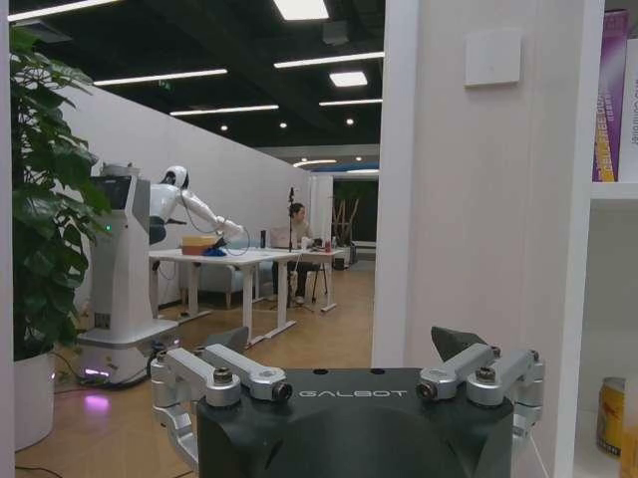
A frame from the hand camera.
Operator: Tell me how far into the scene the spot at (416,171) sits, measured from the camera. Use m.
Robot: The depth is 0.727 m.
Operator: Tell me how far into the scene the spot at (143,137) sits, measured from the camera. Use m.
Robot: The depth is 4.126 m.
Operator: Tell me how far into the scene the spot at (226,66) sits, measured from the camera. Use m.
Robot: The depth is 6.526 m.
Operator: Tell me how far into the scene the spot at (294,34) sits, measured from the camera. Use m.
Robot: The depth is 6.087 m.
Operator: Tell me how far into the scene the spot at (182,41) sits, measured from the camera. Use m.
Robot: The depth is 6.414 m.
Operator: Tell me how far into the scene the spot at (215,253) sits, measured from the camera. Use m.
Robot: The depth is 3.280 m.
